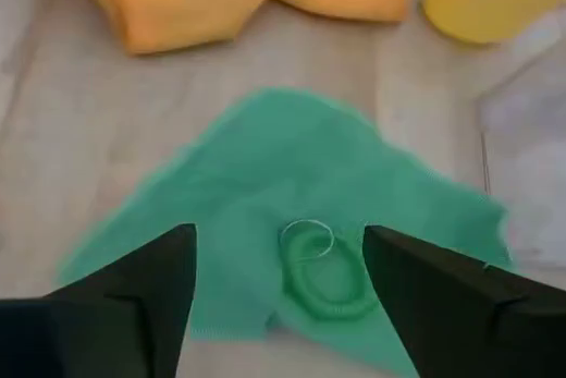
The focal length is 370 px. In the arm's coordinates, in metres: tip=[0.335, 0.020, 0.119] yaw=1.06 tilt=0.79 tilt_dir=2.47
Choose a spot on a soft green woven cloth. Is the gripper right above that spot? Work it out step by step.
Soft green woven cloth: at (292, 160)
Going straight down, the gripper lands at: (240, 283)
Error right in the picture ≈ 0.028 m
Error up in the picture ≈ 0.066 m
Picture right, in the arm's axes = (cos(yaw), sin(yaw)) = (cos(1.06), sin(1.06)) = (0.489, 0.872)
Picture up, in the arm's axes = (-sin(yaw), cos(yaw)) = (-0.872, 0.489)
Move = error right × picture right + error up × picture up = 0.028 × (0.489, 0.872) + 0.066 × (-0.872, 0.489) = (-0.044, 0.057) m
New position = tip + move = (0.335, 0.020) + (-0.044, 0.057) = (0.291, 0.077) m
Length of the move = √((-0.044)² + 0.057²) = 0.072 m
Lined up (within 0.02 m)? 0.072 ≥ 0.02, so no
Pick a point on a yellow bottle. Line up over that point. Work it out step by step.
Yellow bottle: at (474, 5)
Going straight down, the gripper lands at: (240, 283)
Error right in the picture ≈ 0.157 m
Error up in the picture ≈ 0.183 m
Picture right, in the arm's axes = (cos(yaw), sin(yaw)) = (cos(1.06), sin(1.06)) = (0.489, 0.872)
Picture up, in the arm's axes = (-sin(yaw), cos(yaw)) = (-0.872, 0.489)
Move = error right × picture right + error up × picture up = 0.157 × (0.489, 0.872) + 0.183 × (-0.872, 0.489) = (-0.083, 0.226) m
New position = tip + move = (0.335, 0.020) + (-0.083, 0.226) = (0.252, 0.246) m
Length of the move = √((-0.083)² + 0.226²) = 0.241 m
Lined up before moving (within 0.02 m)? 0.241 ≥ 0.02, so no
